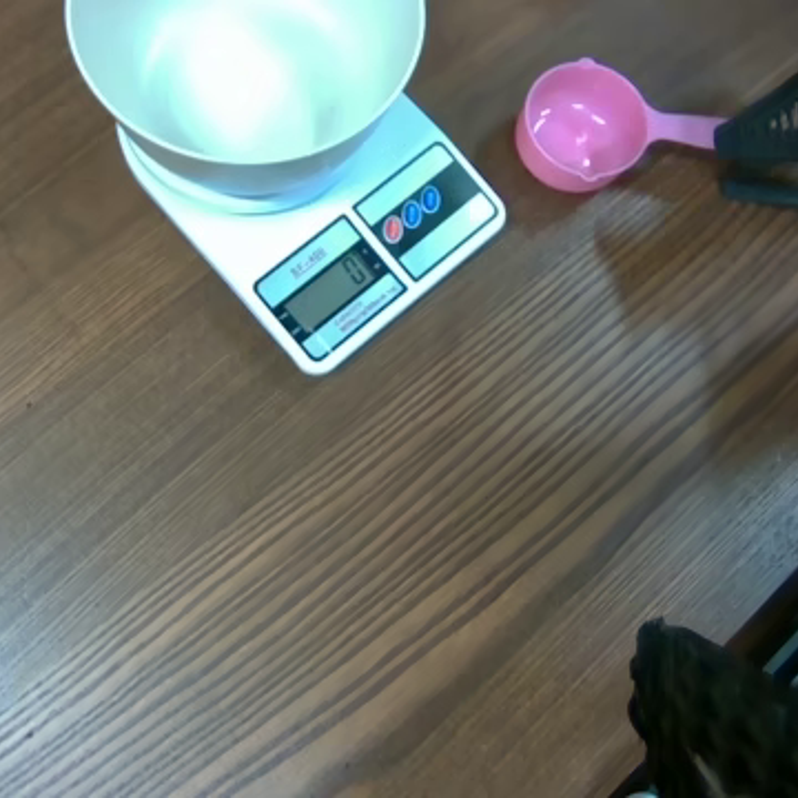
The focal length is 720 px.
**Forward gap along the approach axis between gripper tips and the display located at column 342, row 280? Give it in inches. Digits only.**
12.3

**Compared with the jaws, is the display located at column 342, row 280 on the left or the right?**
right

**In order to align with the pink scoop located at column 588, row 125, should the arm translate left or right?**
right

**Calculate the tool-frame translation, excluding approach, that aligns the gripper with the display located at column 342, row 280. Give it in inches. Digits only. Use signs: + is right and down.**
0.6, 1.6

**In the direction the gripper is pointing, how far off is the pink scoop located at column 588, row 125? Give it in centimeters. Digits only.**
37.7

